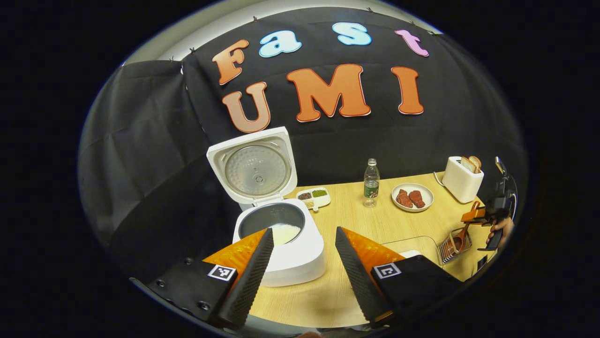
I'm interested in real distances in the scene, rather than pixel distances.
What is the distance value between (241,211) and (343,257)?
130.6cm

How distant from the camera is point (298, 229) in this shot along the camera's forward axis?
47.8 cm

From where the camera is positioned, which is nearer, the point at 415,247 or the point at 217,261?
the point at 217,261

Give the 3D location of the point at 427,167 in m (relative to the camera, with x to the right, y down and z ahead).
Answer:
(0.718, -0.033, 0.625)

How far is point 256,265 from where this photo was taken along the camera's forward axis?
0.083 meters

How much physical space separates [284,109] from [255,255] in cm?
73.6

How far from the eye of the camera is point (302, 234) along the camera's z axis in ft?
1.087

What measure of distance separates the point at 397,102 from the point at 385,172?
16.34 inches

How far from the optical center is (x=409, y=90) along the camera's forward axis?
0.445 m

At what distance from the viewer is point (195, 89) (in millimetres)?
708

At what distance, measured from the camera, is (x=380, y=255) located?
0.271ft

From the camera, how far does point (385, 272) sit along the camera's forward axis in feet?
0.187

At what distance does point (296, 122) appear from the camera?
27.83 inches

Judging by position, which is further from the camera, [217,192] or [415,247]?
[217,192]

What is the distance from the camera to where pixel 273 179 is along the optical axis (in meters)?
0.463

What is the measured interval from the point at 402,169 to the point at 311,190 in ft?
1.695

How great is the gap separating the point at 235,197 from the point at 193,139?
652mm

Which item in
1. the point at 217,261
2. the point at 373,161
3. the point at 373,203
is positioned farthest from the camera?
the point at 373,203

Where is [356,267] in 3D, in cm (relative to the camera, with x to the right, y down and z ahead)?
(3.7, 7.2, 7.6)

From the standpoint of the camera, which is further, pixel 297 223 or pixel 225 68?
pixel 225 68

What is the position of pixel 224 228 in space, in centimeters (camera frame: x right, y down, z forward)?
(-57.5, 48.6, 96.4)

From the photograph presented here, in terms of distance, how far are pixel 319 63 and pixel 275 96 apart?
295 mm

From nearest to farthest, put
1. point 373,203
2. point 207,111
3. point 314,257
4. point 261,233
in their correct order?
point 261,233 < point 314,257 < point 373,203 < point 207,111
